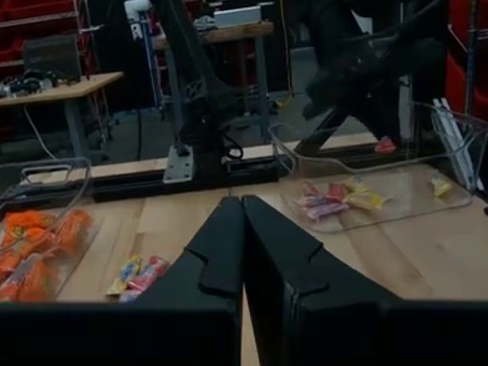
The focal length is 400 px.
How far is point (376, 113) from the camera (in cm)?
49.8
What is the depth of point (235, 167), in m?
0.709
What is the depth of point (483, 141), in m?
0.521
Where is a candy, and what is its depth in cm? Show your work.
Pixel: (130, 268)
Endpoints: (110, 295), (140, 256)
Size in pixels = sqrt((140 - 110)**2 + (295 - 256)**2) = 49 px
Actual size ~ 5.6 cm
Depth = focal length * actual size / size in pixels = 400 * 5.6 / 49 = 45.7 cm
